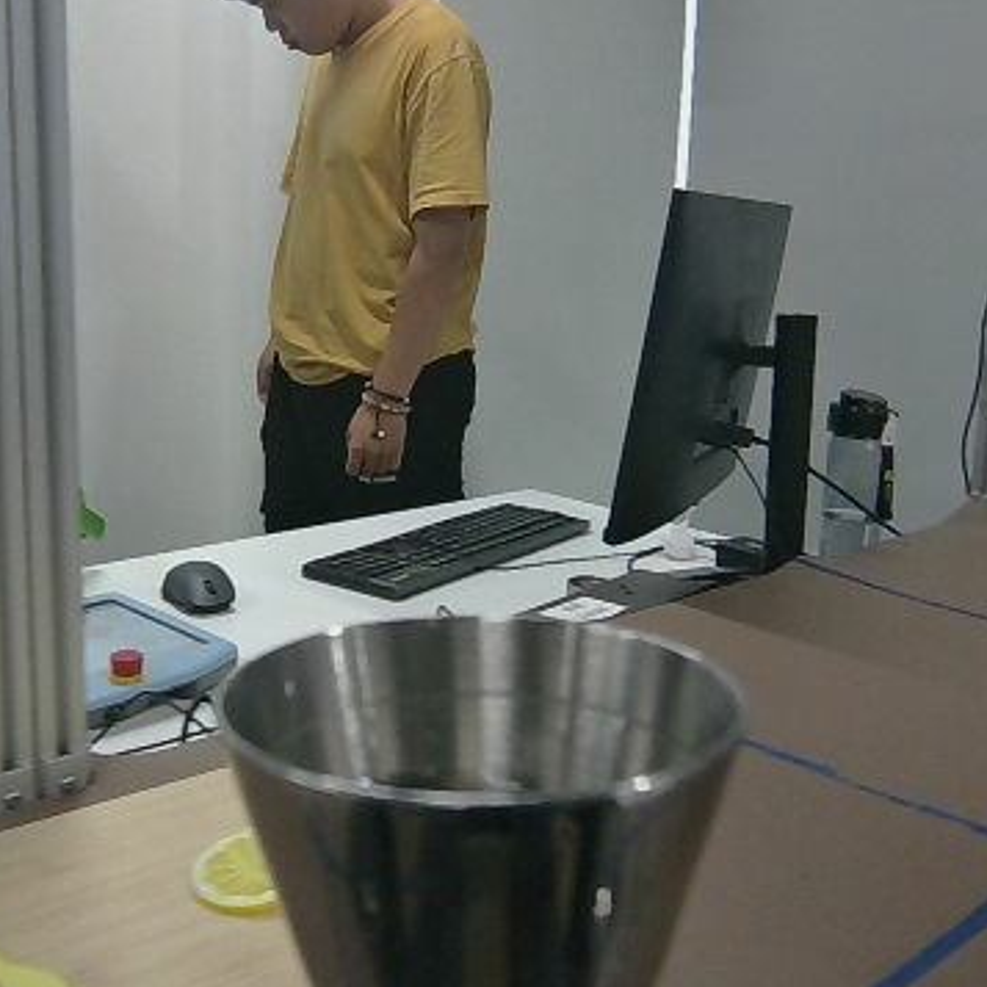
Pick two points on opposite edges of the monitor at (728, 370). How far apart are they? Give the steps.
True span ≈ 31.0 cm
Endpoints: (709, 494), (755, 202)
Apparent span = √((755 − 709)² + (494 − 202)²) = 296 px
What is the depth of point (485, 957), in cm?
17.1
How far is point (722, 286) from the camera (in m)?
1.221
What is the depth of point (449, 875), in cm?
16.7
